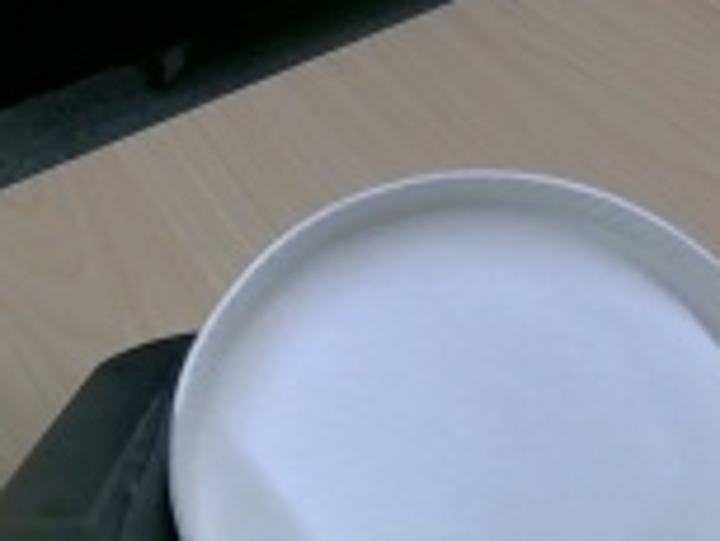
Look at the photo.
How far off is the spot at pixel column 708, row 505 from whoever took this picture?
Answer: The spot at pixel column 708, row 505 sits about 78 millimeters away.
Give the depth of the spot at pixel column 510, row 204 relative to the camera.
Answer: I'd estimate 93 millimeters.
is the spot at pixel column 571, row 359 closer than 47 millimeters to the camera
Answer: No
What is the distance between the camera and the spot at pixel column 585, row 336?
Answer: Maybe 87 millimeters.
